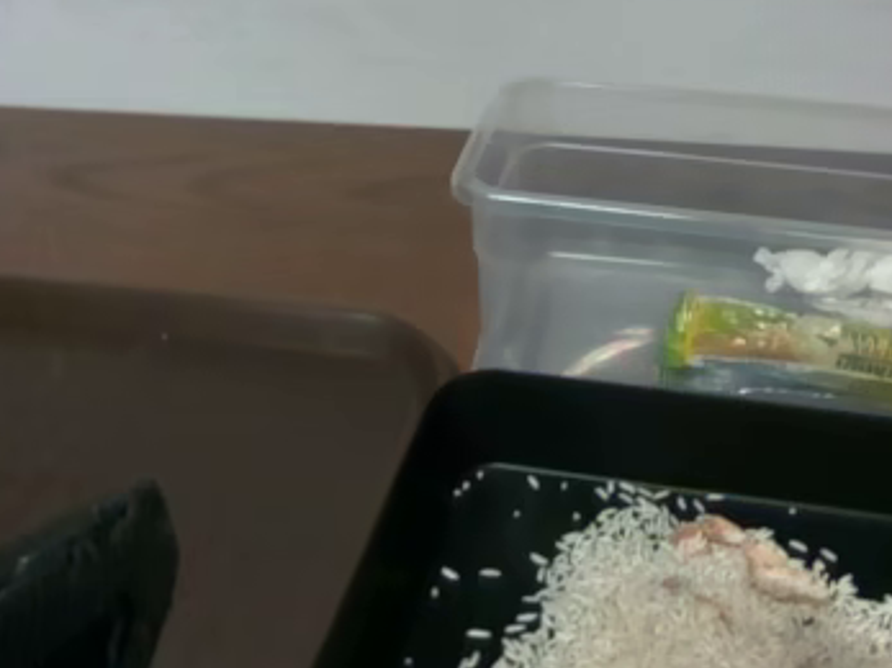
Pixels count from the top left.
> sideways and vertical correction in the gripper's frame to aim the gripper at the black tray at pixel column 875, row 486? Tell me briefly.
Go 111 millimetres right and 136 millimetres down.
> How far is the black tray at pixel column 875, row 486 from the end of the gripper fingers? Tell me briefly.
It's 247 millimetres.
